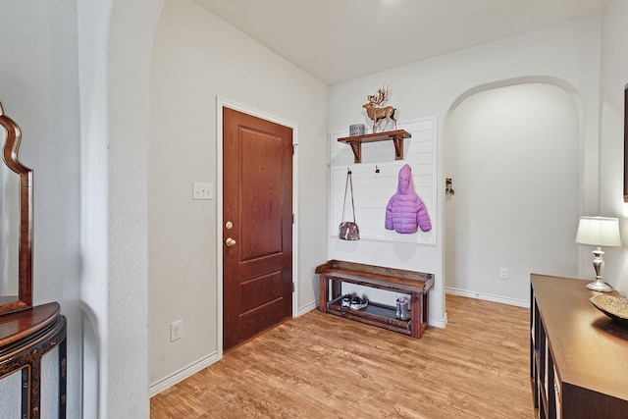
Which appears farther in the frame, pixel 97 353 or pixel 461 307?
pixel 461 307

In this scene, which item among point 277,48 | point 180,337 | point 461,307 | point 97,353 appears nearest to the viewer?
point 97,353

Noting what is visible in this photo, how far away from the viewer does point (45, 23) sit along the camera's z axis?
1.21m

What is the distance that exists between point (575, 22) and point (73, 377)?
12.6 ft

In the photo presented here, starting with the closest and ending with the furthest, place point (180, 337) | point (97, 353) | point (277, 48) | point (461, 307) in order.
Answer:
point (97, 353), point (180, 337), point (277, 48), point (461, 307)

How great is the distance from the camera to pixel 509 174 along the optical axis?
3.36 metres

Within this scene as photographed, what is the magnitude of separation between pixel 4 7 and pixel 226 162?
1.32 meters

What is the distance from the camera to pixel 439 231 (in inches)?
109

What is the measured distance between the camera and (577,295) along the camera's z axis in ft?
4.92

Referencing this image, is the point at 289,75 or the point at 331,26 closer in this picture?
the point at 331,26

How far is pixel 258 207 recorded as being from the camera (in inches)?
101

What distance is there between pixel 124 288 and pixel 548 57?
3.26 m

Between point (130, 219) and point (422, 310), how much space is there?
244 cm

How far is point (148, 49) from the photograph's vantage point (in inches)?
49.9

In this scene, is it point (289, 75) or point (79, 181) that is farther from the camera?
point (289, 75)

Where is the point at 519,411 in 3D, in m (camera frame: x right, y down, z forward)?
(1.17, 1.15, 1.65)

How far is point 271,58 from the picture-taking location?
104 inches

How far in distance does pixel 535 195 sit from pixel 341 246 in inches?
87.2

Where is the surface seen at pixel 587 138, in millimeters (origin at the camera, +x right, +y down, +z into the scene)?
(2034, -526, 2160)

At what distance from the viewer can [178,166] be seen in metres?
1.94

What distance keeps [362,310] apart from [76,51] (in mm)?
2919

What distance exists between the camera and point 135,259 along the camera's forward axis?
1.24 m

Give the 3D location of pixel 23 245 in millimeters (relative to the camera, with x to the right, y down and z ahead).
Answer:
(-1099, 137, 1096)
